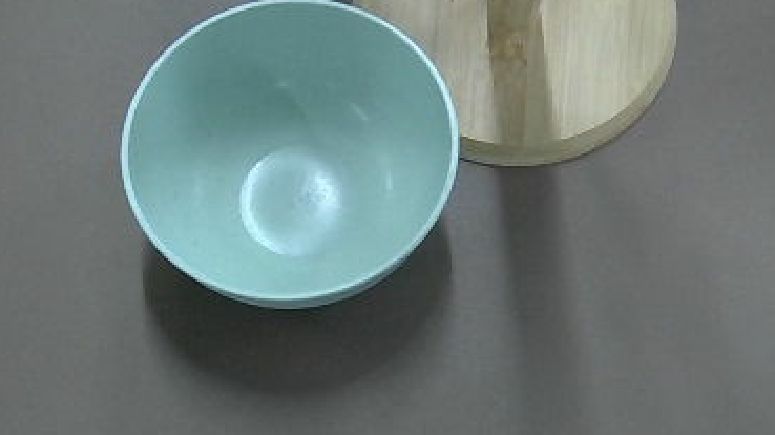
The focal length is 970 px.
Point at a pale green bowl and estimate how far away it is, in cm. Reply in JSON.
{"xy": [290, 143], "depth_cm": 43.2}
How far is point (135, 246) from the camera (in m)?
0.436
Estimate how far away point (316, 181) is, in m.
0.429
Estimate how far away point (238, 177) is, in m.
0.428
